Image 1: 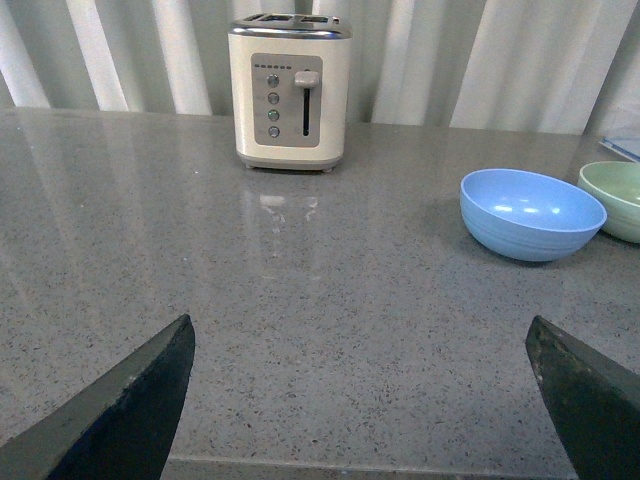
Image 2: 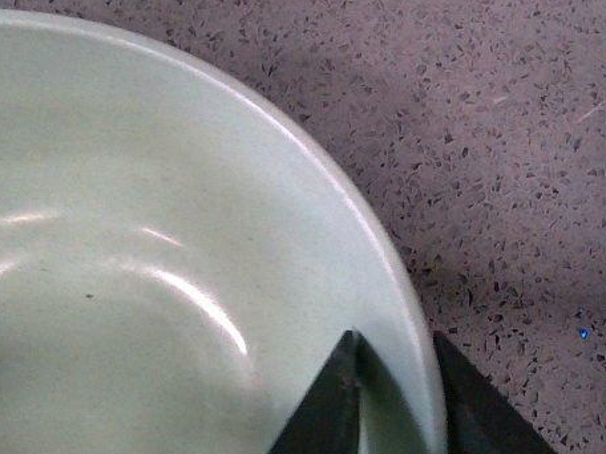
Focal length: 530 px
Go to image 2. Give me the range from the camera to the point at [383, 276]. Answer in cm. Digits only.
8.1

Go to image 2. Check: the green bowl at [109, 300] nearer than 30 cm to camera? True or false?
True.

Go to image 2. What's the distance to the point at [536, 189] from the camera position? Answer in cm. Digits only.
13.4

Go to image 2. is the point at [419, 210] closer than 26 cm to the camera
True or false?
True.

